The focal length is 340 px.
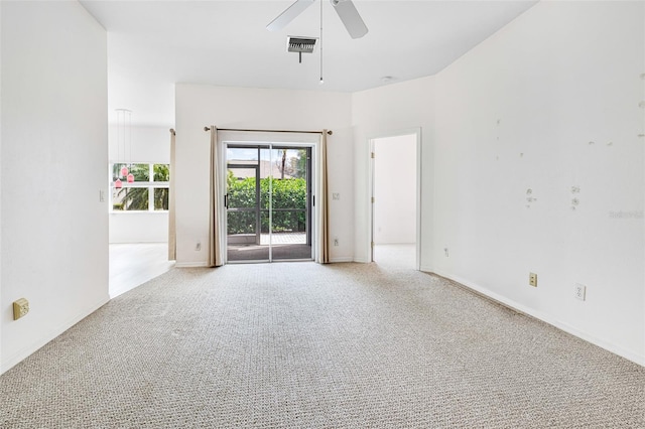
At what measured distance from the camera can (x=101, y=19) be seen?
3.24 m

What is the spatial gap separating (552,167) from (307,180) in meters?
3.75

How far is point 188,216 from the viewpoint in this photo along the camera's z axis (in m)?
5.24

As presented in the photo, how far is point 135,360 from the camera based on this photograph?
222cm

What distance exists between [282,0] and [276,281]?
3.08 metres

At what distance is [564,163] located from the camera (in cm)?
272

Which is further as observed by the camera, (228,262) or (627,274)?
(228,262)

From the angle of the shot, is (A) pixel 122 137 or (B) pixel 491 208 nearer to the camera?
(B) pixel 491 208

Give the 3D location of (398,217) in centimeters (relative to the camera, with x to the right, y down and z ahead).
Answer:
(182, 6, 802)

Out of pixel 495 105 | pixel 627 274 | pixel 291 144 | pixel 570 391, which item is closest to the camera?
pixel 570 391

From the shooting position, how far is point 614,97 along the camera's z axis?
233cm

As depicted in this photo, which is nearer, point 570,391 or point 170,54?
point 570,391

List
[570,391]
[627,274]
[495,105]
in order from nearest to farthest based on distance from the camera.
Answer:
[570,391] → [627,274] → [495,105]

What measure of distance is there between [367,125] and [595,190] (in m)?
3.52

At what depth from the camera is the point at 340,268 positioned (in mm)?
5125

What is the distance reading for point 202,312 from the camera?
3.17 m

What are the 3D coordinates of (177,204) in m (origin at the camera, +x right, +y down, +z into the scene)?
(-2.24, -0.15, 5.20)

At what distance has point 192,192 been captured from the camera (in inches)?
206

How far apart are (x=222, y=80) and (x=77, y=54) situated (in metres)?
2.24

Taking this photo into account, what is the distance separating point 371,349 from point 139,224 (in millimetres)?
7421

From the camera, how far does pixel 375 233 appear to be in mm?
7859

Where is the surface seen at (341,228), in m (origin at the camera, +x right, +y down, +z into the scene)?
(0.31, 0.23, 5.64)

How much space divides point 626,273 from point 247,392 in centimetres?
258
